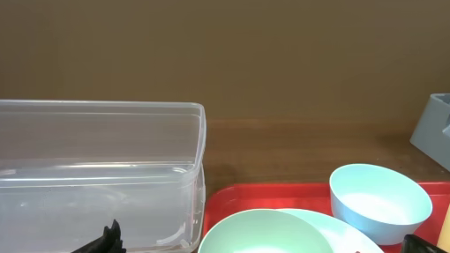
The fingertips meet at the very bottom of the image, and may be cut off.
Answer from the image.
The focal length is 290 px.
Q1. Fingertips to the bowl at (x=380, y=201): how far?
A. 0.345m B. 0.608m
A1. A.

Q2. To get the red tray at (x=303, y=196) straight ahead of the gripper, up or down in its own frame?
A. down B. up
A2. A.

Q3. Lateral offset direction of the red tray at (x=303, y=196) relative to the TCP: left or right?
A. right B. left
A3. A.

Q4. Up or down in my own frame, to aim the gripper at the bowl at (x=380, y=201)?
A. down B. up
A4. A.

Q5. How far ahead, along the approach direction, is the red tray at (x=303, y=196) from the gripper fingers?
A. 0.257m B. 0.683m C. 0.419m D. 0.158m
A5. A.

